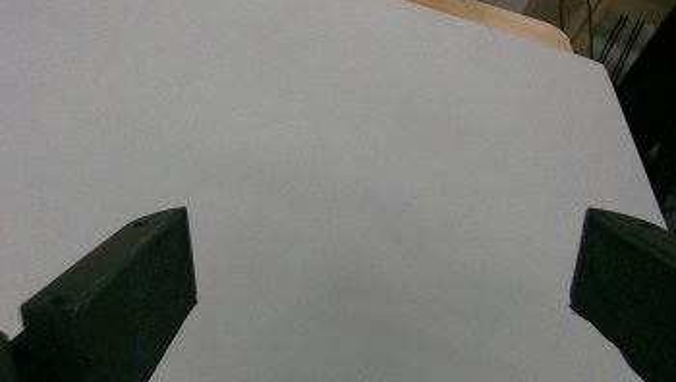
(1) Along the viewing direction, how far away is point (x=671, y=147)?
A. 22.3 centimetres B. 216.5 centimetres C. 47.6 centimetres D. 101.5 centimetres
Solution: D
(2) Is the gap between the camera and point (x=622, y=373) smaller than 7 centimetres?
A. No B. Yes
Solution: A
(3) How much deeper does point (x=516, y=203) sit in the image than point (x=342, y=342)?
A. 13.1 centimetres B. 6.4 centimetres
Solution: B
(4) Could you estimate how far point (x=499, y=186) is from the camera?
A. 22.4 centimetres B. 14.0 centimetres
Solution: A
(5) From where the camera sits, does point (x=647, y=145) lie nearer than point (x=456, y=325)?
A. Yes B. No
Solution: B
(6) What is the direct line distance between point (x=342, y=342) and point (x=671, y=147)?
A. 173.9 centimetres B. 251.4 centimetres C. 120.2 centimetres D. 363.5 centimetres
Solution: C
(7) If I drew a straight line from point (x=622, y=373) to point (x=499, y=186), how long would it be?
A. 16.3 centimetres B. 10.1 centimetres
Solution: B
